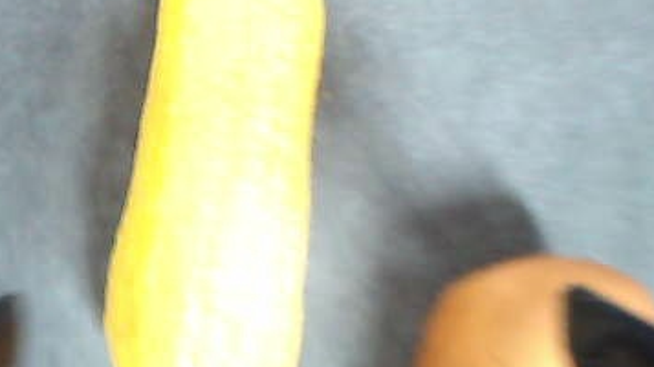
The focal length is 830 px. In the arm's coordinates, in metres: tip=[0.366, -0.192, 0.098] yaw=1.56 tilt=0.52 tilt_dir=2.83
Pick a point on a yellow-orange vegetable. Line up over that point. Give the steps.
Yellow-orange vegetable: pixel (220, 149)
Going straight down, the gripper lands at: (260, 304)
Offset right in the picture ~ -0.008 m
Offset up in the picture ~ 0.032 m
Picture right, in the arm's axes = (cos(yaw), sin(yaw)) = (cos(1.56), sin(1.56)) = (0.011, 1.000)
Picture up, in the arm's axes = (-sin(yaw), cos(yaw)) = (-1.000, 0.011)
Move = offset right * picture right + offset up * picture up = -0.008 * (0.011, 1.000) + 0.032 * (-1.000, 0.011) = (-0.032, -0.008) m
Goal = tip + move = (0.366, -0.192) + (-0.032, -0.008) = (0.334, -0.200) m
Length of the move = sqrt((-0.032)**2 + (-0.008)**2) = 0.033 m
Lined up to begin with (within 0.02 m)? 0.033 >= 0.02, so no
